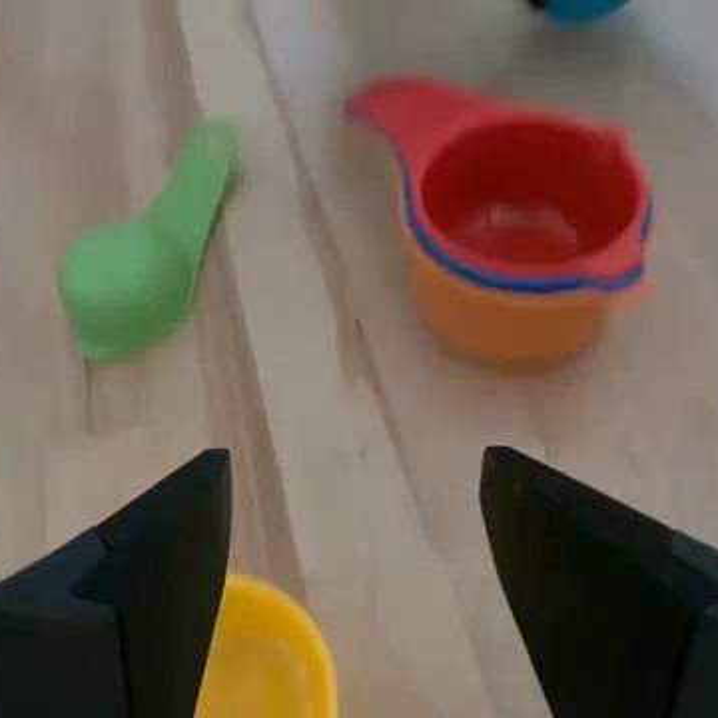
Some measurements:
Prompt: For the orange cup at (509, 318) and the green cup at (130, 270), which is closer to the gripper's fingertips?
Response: the orange cup

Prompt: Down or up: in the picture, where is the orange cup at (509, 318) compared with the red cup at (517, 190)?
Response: down

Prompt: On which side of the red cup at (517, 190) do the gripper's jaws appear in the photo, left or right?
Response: left

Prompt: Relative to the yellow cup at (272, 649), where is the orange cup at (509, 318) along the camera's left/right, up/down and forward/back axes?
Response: 3.0 in to the right / 4.1 in up / 0.4 in forward

